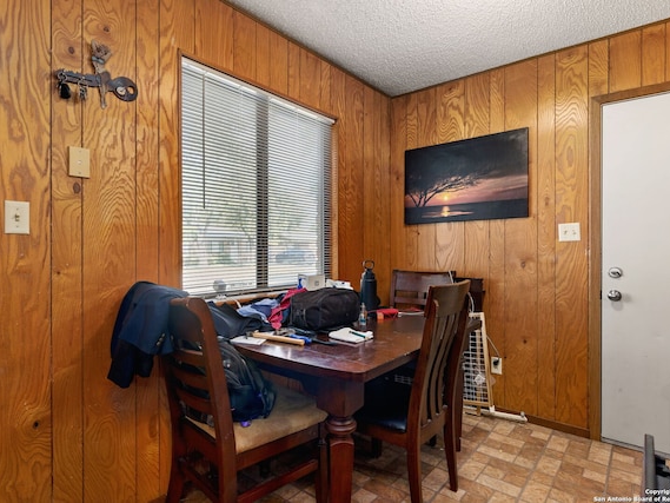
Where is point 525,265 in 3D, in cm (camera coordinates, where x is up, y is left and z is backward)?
(-10, -129, -267)

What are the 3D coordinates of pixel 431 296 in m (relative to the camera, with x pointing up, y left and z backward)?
(-0.17, -0.36, -1.46)

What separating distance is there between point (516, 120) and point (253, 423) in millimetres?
2525

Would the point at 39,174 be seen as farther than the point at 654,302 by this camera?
No

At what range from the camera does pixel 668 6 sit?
2081 mm

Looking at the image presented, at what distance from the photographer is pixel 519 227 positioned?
2.68 m

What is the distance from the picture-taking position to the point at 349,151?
9.28 feet

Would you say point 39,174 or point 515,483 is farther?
point 515,483

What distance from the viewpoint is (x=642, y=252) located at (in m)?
2.28

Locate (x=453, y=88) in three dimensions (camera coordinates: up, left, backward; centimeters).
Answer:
(123, -89, -294)

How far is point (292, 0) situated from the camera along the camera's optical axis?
1.98 m

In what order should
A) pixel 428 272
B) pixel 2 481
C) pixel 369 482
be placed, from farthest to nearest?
pixel 428 272 → pixel 369 482 → pixel 2 481

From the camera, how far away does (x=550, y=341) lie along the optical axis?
2571mm

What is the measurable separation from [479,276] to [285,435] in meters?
1.96

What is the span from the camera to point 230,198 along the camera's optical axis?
208cm

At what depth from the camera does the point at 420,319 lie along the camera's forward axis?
2.18 m

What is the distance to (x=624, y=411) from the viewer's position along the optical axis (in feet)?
7.67

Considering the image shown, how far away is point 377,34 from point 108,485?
266 cm

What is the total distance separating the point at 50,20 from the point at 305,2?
1.18 metres

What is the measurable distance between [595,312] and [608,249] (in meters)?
0.39

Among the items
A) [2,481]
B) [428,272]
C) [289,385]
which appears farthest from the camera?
[428,272]

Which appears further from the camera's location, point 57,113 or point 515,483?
point 515,483

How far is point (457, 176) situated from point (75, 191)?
2429mm
